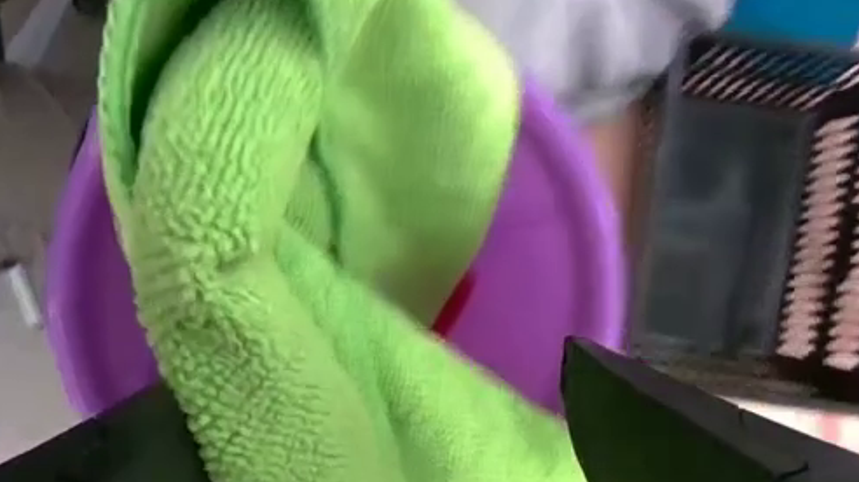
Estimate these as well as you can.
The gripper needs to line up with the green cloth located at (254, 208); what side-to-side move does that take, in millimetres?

25 to the left

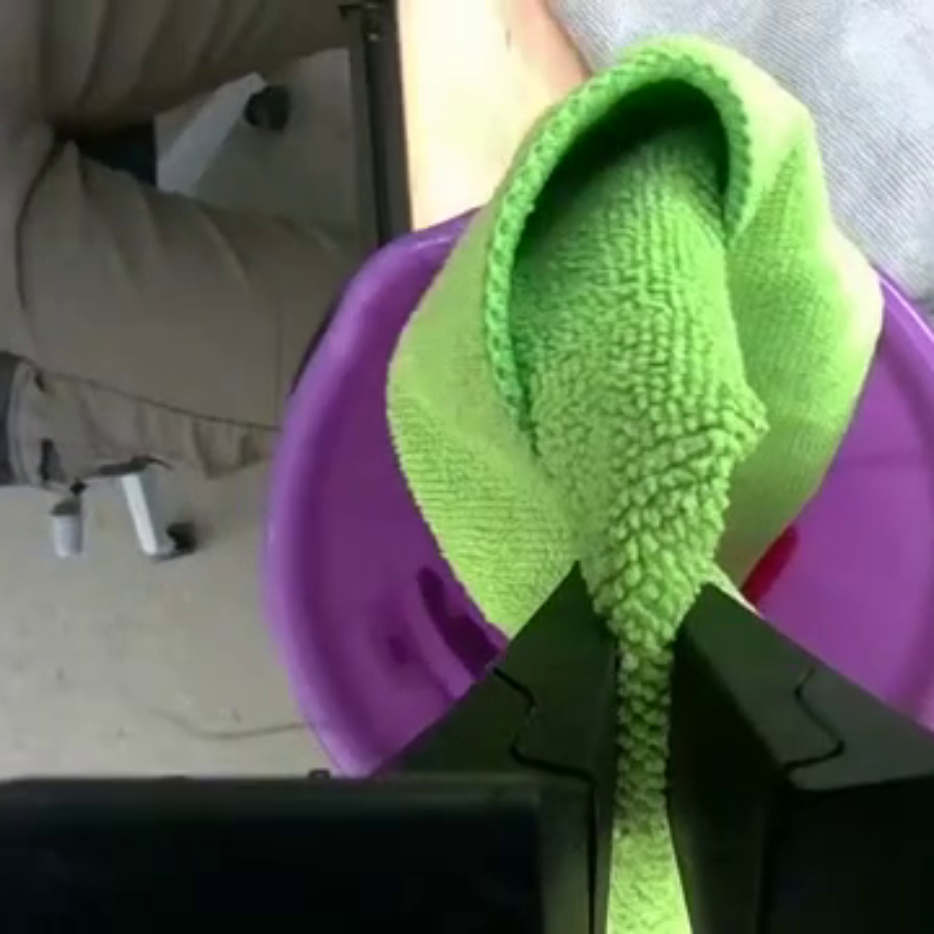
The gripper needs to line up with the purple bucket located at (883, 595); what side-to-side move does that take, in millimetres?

66 to the right

